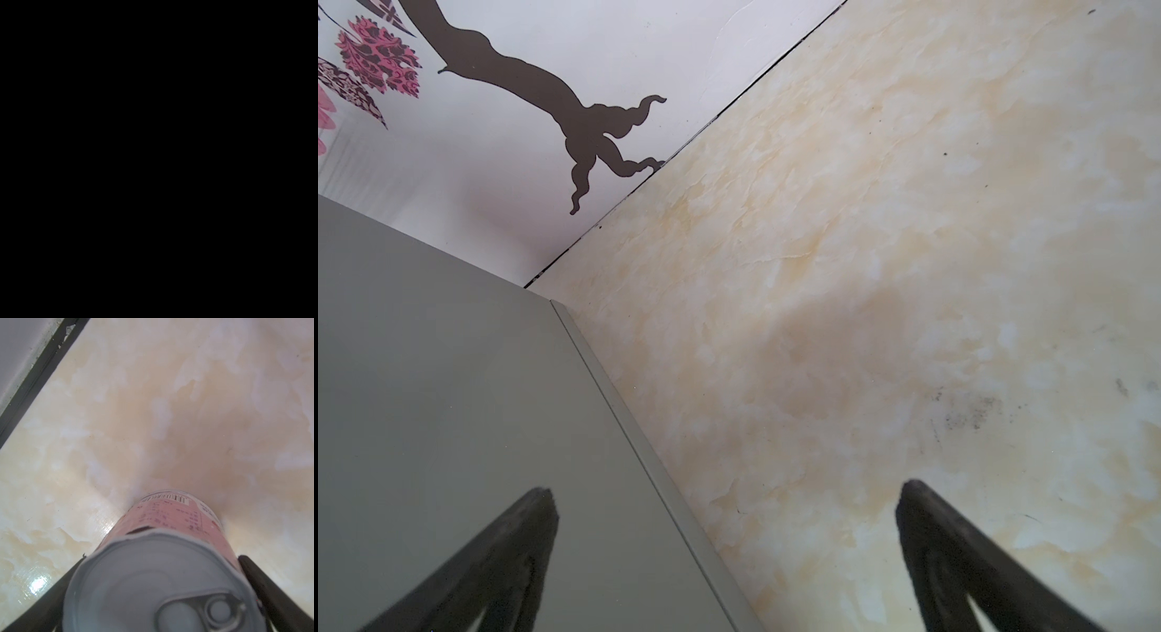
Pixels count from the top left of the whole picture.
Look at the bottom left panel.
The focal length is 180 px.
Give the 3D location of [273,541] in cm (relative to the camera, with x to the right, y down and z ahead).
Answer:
(7.8, 4.1, 11.6)

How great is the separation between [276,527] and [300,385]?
85mm

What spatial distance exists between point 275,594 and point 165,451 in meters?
0.09

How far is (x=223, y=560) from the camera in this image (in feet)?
0.20

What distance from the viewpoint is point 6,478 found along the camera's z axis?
140mm

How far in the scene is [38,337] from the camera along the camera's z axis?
166 mm

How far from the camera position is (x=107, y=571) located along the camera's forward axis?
0.221 feet

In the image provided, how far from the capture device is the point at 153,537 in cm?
6.3

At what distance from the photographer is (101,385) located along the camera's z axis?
0.392 ft

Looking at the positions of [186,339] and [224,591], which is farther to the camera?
[186,339]

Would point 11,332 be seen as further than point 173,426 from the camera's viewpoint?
Yes

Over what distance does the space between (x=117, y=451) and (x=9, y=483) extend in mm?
91

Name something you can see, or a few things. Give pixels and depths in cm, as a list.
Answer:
- pink-labelled can [169,516]: 7.7 cm

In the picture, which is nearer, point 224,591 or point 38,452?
point 224,591

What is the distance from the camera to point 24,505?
0.14 m

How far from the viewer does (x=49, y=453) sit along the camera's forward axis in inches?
5.18

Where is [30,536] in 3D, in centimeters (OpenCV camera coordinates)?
(-9.9, 4.4, 14.3)

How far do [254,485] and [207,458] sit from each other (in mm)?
35
